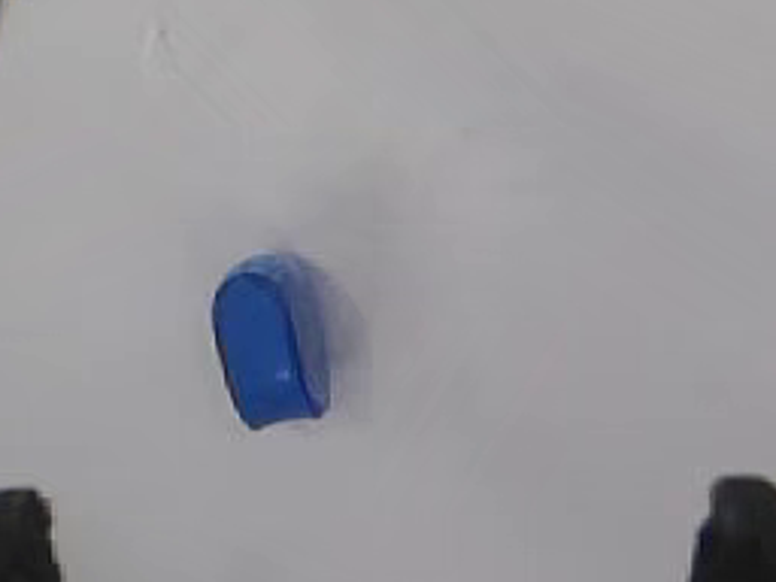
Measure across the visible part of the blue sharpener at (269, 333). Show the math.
True size ≈ 3.8 cm
Opposite edges: (255, 259), (287, 420)
Apparent size = √((287 - 255)² + (420 - 259)²) = 164 px
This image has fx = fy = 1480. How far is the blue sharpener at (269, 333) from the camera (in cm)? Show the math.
Distance from the camera = focal length × true size / apparent size = 1480 × 3.8 / 164 = 34.3 cm
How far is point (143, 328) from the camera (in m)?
0.38
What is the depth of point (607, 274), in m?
0.36
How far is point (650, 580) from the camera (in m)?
0.36
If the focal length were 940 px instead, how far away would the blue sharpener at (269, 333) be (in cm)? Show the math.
Distance from the camera = focal length × true size / apparent size = 940 × 3.8 / 164 = 21.8 cm
